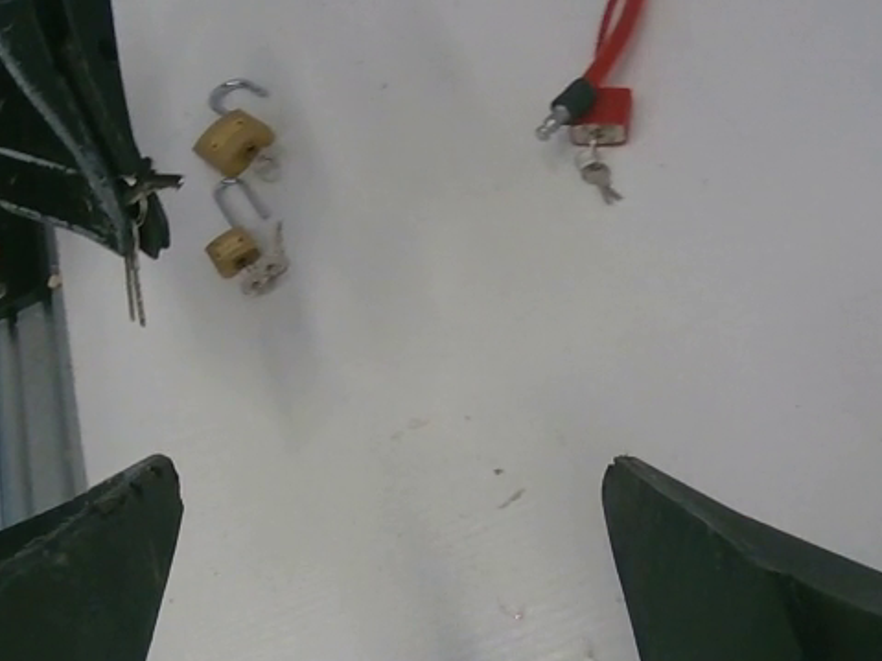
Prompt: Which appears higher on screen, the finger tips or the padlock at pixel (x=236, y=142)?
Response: the padlock at pixel (x=236, y=142)

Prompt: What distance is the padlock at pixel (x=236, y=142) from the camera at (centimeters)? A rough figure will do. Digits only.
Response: 51

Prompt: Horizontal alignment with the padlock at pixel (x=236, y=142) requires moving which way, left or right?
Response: left

